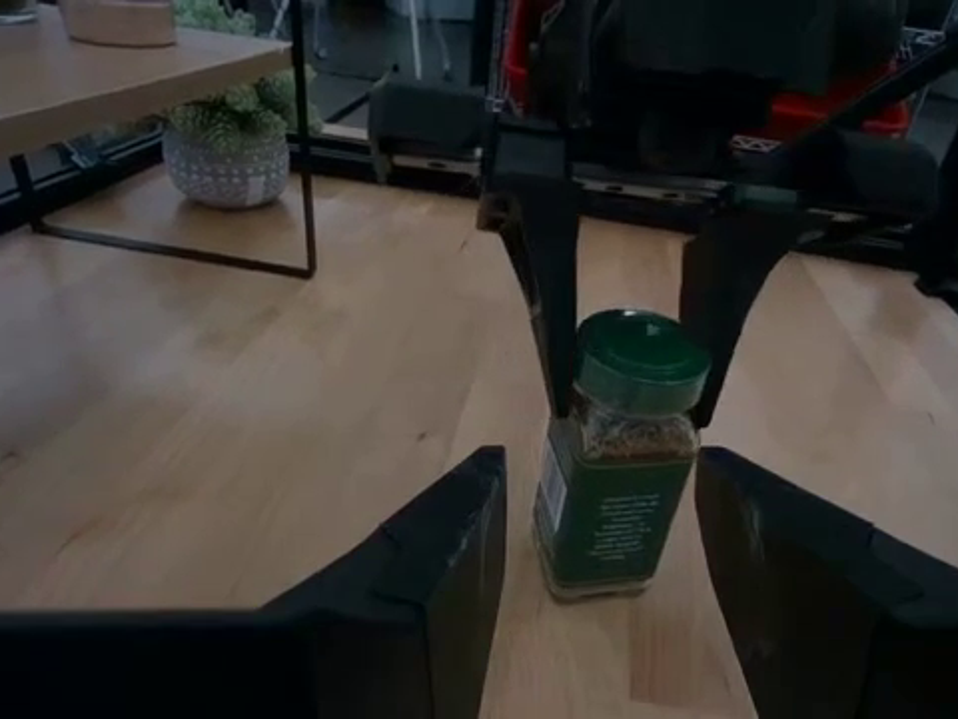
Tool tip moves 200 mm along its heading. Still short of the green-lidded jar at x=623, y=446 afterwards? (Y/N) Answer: N
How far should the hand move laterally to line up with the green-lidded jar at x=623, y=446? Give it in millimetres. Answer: right: 14
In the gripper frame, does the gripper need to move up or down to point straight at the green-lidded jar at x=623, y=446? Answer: down
